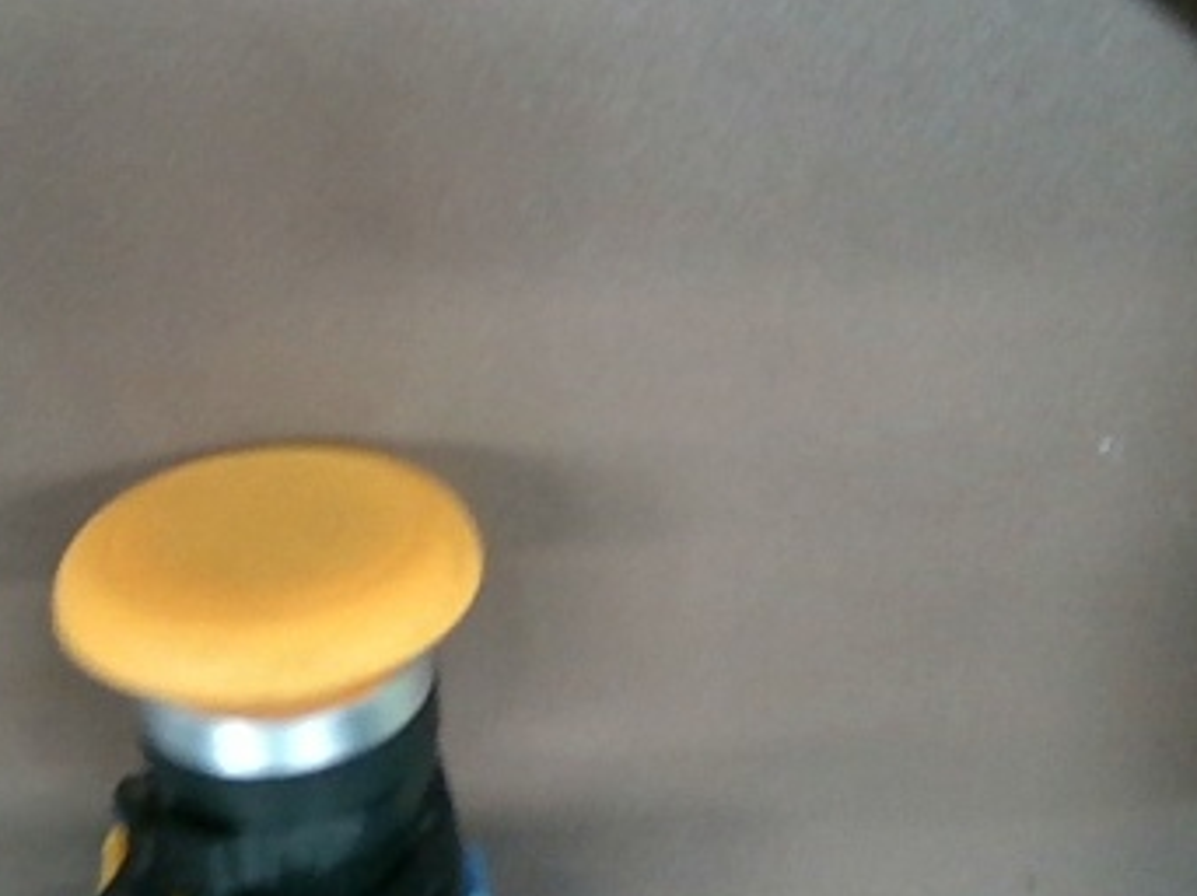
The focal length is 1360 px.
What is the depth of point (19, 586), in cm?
14.5
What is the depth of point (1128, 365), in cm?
14.3
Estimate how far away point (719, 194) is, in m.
0.133
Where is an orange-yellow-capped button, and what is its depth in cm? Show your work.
Position in the image: (267, 582)
Edge pixels: (57, 581), (477, 581)
Span in the image = 477 − 57 = 420 px
Actual span ≈ 3.8 cm
Distance from the camera = focal length × actual span / span in the image = 1360 × 3.8 / 420 = 12.3 cm
